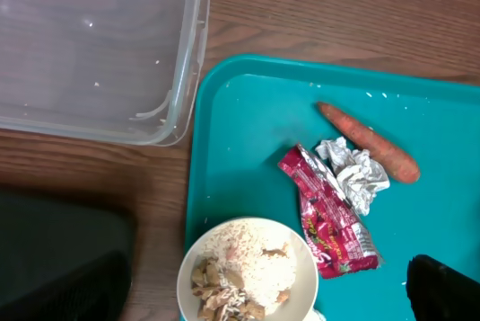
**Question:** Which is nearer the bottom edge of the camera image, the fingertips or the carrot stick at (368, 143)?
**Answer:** The fingertips

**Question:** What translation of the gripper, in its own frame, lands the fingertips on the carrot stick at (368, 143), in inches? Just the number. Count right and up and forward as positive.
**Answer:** 3.7, -1.3, 7.3

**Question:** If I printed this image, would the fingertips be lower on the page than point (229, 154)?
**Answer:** Yep

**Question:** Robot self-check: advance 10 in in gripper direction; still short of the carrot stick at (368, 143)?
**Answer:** Nope

